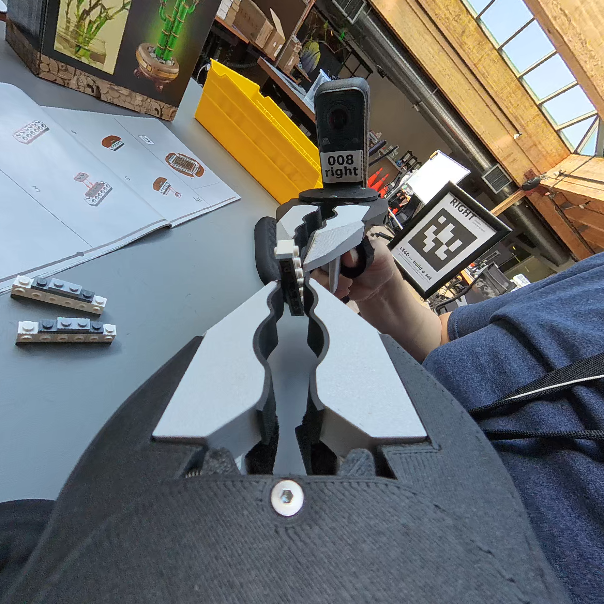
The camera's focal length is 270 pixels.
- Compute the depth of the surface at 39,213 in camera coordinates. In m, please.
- 0.213 m
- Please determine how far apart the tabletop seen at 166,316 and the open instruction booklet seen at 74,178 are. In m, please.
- 0.156 m
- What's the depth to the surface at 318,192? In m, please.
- 0.259 m
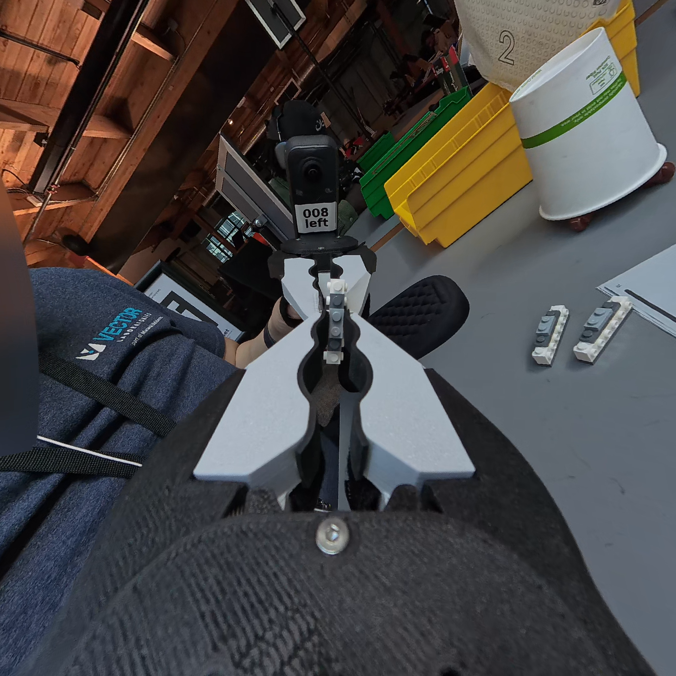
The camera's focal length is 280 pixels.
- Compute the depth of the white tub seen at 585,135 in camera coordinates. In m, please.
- 0.221 m
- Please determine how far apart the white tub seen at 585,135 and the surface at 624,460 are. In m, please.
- 0.238 m
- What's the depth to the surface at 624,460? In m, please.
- 0.146 m
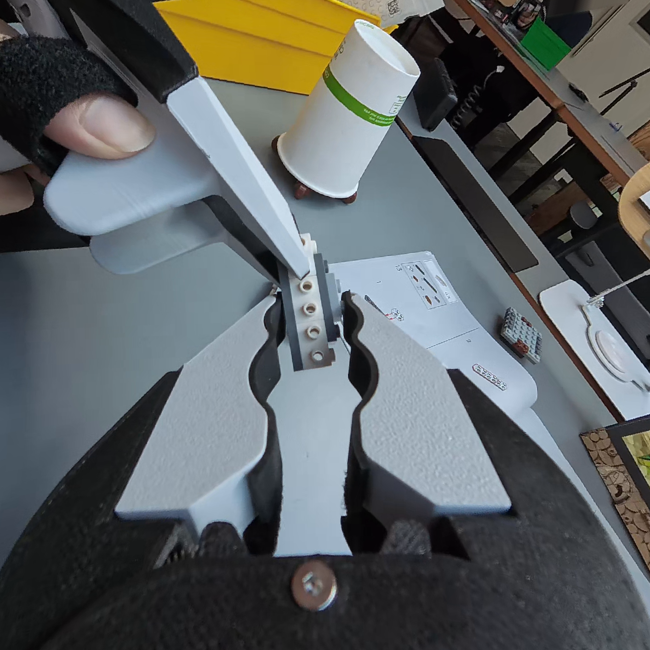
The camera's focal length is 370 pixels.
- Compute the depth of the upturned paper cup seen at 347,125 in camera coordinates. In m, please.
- 0.297 m
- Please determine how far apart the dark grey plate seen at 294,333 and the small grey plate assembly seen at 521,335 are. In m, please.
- 0.343 m
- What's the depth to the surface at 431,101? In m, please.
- 0.593 m
